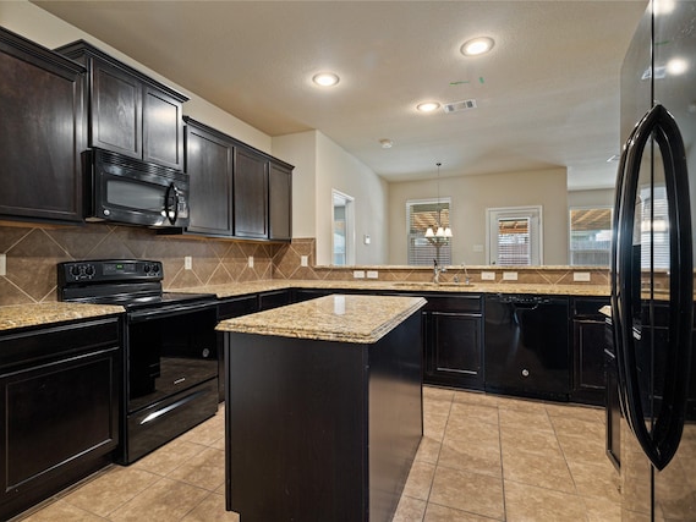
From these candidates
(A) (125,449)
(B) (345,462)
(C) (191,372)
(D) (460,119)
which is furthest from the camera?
(D) (460,119)

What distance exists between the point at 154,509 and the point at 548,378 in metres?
2.83

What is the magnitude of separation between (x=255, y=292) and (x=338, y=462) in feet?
6.86

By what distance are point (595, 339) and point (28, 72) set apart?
155 inches

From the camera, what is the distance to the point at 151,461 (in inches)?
80.4

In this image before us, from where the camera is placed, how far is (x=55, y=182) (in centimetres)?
187

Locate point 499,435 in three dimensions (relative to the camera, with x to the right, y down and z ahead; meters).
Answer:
(0.97, 1.13, 2.45)

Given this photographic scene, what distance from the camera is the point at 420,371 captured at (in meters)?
2.18

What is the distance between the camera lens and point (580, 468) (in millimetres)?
2064

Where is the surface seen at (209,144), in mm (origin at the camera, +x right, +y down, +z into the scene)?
(-1163, -975, 3067)

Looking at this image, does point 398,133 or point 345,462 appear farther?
point 398,133

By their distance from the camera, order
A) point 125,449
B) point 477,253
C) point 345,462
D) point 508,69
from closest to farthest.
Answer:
point 345,462
point 125,449
point 508,69
point 477,253

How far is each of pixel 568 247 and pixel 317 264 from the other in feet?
14.8

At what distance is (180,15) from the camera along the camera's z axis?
7.24 feet

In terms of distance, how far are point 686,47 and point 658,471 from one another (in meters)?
0.90

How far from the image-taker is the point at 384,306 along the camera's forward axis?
1.81m

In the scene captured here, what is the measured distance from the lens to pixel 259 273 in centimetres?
425

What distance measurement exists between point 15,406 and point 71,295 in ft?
2.75

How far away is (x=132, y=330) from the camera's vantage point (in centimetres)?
202

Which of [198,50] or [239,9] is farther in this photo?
[198,50]

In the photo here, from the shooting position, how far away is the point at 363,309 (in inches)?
66.9

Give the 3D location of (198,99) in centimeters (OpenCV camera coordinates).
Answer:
(-137, -148, 335)
